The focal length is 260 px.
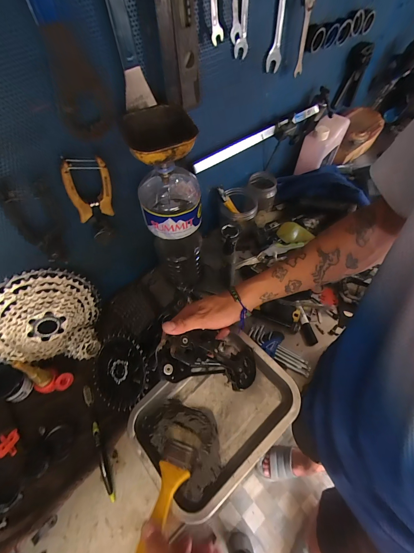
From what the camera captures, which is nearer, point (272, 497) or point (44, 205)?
point (44, 205)

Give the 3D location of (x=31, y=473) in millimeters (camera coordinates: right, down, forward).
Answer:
(-289, 323, 428)

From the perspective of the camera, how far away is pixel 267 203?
672 millimetres

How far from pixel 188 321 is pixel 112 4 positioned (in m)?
0.388

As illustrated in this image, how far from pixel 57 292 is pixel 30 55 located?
329mm

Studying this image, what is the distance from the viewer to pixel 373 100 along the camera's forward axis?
901mm

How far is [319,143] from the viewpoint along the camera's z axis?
0.666 metres

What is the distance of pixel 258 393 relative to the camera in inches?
17.71

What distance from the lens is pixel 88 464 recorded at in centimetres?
43.2

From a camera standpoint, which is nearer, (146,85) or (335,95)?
(146,85)

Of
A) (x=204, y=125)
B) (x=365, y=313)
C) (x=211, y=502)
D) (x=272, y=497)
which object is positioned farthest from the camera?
(x=272, y=497)

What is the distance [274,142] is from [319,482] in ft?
4.300

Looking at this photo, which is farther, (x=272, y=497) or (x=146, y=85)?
(x=272, y=497)

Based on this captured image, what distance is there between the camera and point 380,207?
0.372m

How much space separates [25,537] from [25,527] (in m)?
0.011

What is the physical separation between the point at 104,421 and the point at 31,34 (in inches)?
21.52

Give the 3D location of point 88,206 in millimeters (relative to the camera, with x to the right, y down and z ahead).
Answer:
(-183, -109, 402)

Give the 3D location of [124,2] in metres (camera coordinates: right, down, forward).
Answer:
(-0.094, -0.312, 0.296)

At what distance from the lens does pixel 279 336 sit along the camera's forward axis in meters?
0.533

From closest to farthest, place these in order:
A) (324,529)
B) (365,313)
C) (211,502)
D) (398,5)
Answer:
(365,313) → (211,502) → (324,529) → (398,5)

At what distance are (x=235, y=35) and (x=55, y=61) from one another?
27.1 centimetres

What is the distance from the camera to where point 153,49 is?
0.340m

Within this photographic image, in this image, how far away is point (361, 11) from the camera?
1.817 feet
